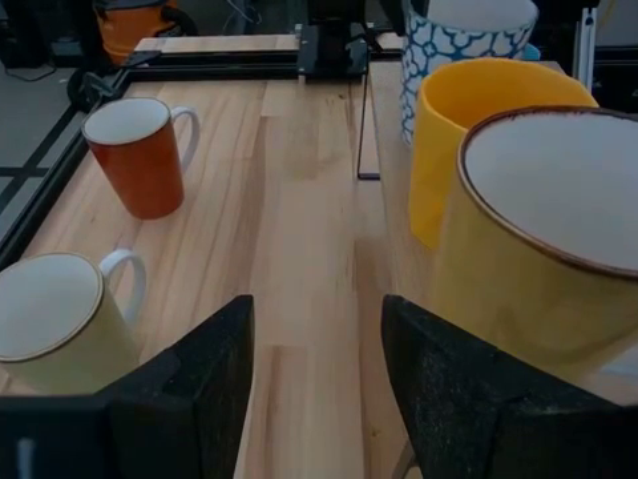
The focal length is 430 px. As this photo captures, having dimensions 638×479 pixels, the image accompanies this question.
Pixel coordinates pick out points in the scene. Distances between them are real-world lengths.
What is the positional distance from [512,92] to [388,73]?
21.3cm

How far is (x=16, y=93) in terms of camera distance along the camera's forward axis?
8.055 ft

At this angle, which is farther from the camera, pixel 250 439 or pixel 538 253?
pixel 250 439

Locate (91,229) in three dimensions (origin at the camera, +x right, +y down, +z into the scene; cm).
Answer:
(-27.8, -1.2, 50.4)

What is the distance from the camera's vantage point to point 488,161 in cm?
17.4

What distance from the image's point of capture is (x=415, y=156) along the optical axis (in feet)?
0.86

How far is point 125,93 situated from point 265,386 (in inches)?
23.25

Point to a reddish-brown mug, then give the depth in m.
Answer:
[138, 157], 0.445 m

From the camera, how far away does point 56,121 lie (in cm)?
223.7

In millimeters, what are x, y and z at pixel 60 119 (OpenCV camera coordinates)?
(-1423, -663, 2257)

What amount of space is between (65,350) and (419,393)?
275mm

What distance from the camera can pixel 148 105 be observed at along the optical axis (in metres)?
0.47

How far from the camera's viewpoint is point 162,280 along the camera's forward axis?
1.488 ft

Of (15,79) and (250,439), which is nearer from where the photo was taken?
(250,439)

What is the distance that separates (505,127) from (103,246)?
450mm

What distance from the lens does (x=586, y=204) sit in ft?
0.53

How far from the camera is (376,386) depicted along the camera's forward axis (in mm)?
380

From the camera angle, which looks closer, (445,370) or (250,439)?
(445,370)
